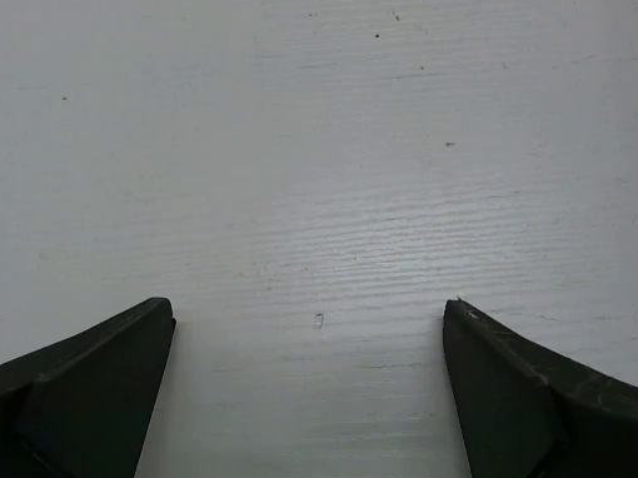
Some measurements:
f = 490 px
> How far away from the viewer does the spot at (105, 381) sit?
105 millimeters
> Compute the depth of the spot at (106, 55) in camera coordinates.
196 millimeters
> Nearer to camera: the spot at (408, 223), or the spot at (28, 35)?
the spot at (408, 223)
